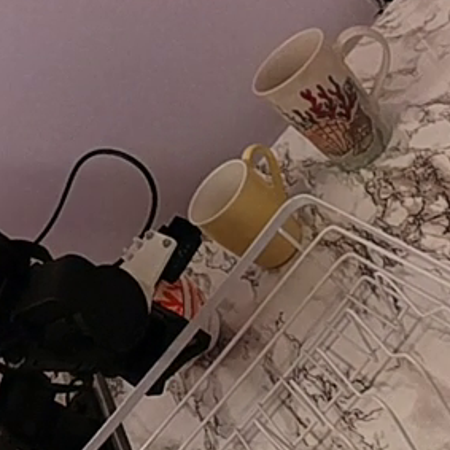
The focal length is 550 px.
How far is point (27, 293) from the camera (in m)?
0.34
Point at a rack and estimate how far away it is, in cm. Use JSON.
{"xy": [314, 446], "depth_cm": 39.5}
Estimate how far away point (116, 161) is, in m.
0.75
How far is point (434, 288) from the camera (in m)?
0.41
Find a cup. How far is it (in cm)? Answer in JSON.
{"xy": [304, 80], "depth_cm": 50.7}
